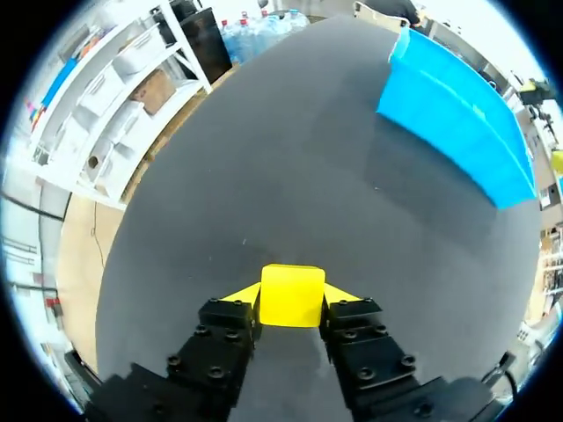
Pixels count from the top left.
**Question:** Let me know the depth of the counter seen at (290, 167).
**Answer:** 6.0 inches

**Question:** Let me know the depth of the point at (144, 306).
**Answer:** 5.1 inches

**Question:** Let me know the depth of the point at (202, 161).
**Answer:** 6.2 inches

**Question:** Let me know the depth of the point at (227, 129).
**Answer:** 6.5 inches

